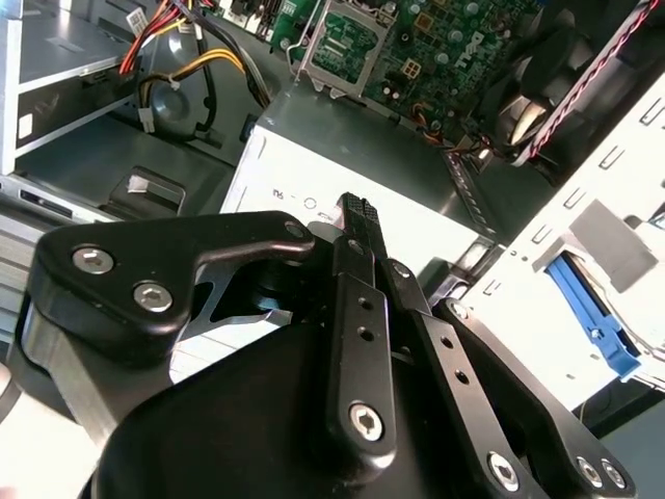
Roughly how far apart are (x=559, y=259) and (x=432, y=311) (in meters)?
0.288

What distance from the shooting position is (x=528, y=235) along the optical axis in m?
0.200

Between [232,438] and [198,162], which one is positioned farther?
[198,162]

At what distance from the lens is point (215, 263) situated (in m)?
0.090

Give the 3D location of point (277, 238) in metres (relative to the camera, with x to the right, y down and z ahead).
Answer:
(-0.014, -0.002, 0.107)

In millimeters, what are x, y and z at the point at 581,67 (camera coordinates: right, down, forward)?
(116, -84, 189)

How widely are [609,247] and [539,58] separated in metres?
0.143

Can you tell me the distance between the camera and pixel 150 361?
71mm

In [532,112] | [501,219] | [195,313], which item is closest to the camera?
[195,313]

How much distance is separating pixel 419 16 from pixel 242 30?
0.418 feet

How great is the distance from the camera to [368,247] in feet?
0.428

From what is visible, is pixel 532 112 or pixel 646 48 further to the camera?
pixel 532 112

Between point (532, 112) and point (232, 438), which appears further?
point (532, 112)

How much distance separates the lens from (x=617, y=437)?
1.800 metres

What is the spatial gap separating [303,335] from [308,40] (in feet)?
0.853

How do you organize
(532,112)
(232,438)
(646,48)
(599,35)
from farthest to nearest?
(532,112) → (599,35) → (646,48) → (232,438)

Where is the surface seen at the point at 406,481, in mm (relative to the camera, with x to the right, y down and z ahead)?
(12, 38, 65)

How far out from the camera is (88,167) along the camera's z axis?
10.73 inches

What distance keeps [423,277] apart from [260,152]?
0.369 ft

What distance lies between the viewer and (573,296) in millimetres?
325

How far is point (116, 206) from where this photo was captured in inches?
8.59

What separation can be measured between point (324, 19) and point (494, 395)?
26.8 cm

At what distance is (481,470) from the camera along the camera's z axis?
0.207ft
